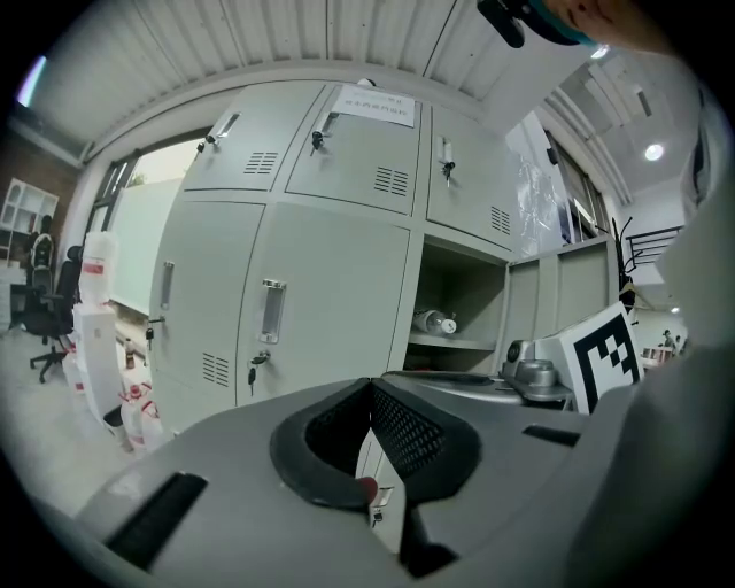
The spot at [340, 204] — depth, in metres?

0.312 m.

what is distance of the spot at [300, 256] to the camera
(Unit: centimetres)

29.3 cm.

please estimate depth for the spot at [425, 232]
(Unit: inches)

13.0 in.

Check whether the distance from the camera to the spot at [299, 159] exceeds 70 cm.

No.

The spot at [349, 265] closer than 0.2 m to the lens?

No.

